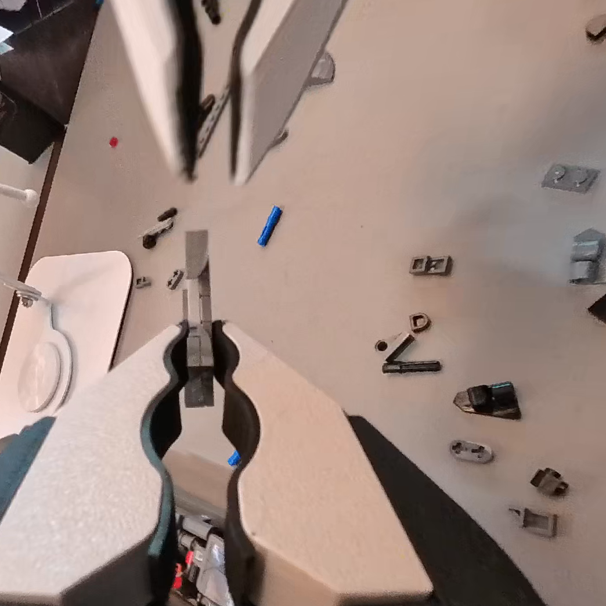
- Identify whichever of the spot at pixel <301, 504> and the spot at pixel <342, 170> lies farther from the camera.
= spot at pixel <342, 170>
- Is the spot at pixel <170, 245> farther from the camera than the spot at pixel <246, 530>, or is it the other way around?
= spot at pixel <170, 245>
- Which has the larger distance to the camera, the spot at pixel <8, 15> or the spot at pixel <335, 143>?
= spot at pixel <8, 15>
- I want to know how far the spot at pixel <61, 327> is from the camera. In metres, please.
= 0.374
